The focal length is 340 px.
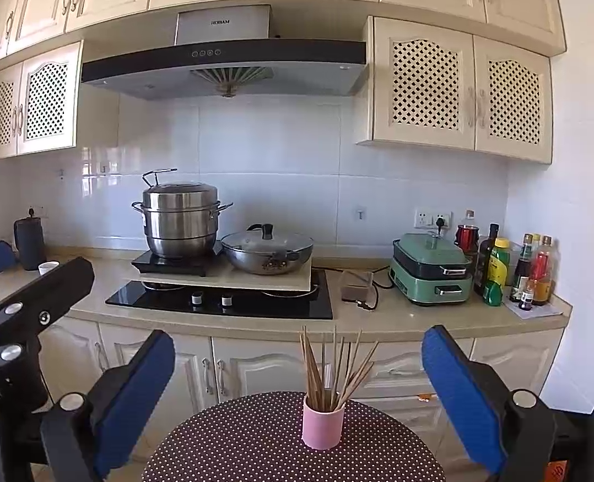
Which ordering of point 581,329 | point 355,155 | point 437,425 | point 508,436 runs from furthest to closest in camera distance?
point 355,155, point 437,425, point 581,329, point 508,436

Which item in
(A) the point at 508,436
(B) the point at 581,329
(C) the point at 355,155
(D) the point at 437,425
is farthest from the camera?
(C) the point at 355,155

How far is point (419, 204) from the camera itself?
141.0 cm

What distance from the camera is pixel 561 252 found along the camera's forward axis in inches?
38.61

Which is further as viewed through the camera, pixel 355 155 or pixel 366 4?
pixel 355 155

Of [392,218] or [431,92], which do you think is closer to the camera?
[431,92]

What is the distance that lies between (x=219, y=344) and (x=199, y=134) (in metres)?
0.892

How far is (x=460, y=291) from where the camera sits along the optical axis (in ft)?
3.284

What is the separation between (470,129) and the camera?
1.026 metres

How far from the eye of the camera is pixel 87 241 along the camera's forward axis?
1515 mm

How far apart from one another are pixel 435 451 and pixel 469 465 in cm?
26.5

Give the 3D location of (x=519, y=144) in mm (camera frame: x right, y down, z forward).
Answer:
(826, -357, 1027)

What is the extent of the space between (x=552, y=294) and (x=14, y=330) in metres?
1.431

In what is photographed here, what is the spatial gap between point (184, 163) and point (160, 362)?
1.430 m

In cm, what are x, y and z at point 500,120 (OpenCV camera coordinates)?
(73.4, -43.3, 101.2)

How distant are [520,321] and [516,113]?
747mm

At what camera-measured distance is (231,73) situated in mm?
1010

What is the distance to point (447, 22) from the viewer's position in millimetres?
896

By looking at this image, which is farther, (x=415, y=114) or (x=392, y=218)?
(x=392, y=218)

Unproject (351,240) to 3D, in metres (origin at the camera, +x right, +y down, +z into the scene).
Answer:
(0.235, -0.002, 1.462)

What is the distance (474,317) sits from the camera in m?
0.982

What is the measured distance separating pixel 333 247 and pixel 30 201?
1672mm

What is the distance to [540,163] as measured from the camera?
1.063 meters
